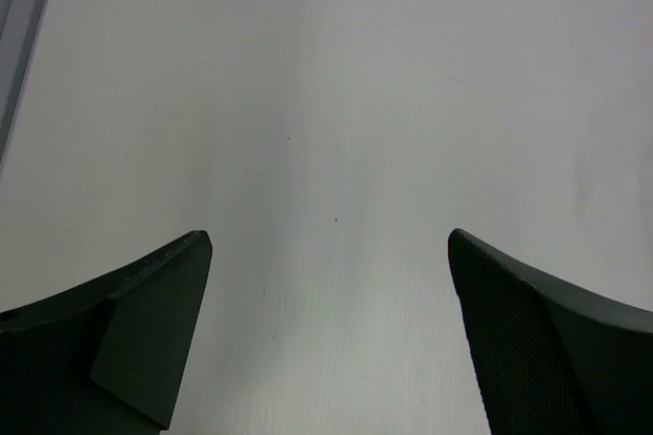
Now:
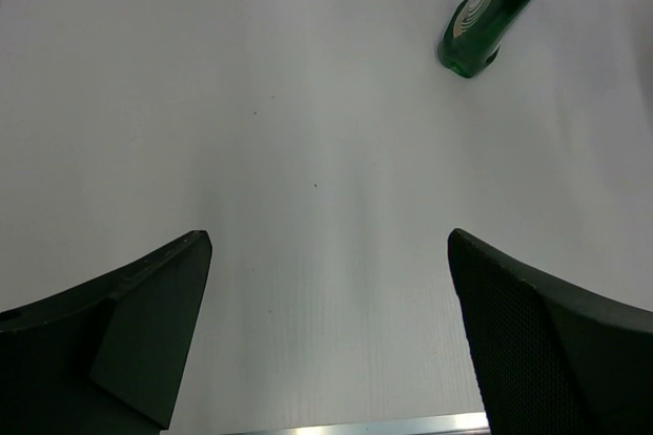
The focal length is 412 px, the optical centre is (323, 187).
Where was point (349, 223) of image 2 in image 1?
[361, 263]
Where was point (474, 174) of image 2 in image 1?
[486, 235]
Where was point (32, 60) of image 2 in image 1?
[76, 48]
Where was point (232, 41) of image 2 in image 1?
[277, 64]
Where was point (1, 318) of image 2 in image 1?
on the gripper
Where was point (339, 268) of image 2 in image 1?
[344, 306]
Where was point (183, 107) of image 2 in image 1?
[219, 122]
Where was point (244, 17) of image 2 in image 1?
[292, 42]
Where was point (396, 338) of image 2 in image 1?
[388, 382]
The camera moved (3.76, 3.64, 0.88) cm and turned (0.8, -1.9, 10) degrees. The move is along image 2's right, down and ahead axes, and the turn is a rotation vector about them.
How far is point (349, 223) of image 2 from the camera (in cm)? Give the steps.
In image 1: (361, 263)
Lens distortion: small
Corrected for the turn = (361, 263) rotated by (-0.8, 1.9, -10) degrees = (388, 260)
Parallax in x = 388 - 349 = 39 px
Pixels from centre = 388 - 323 = 65 px
Depth = (focal length * move right - pixels from centre * move ahead) / parallax = (412 * 3.76 - 65 * 0.88) / 39 = (1549.12 - 57.2) / 39 = 1491.92 / 39 = 38.3 cm
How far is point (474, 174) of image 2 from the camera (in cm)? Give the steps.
In image 1: (486, 235)
Lens distortion: small
Corrected for the turn = (486, 235) rotated by (-0.8, 1.9, -10) degrees = (509, 211)
Parallax in y = 211 - 174 = 37 px
Pixels from centre = 211 - 187 = 24 px
Depth = (focal length * move down - pixels from centre * move ahead) / parallax = (412 * 3.64 - 24 * 0.88) / 37 = (1499.68 - 21.12) / 37 = 1478.56 / 37 = 40.0 cm
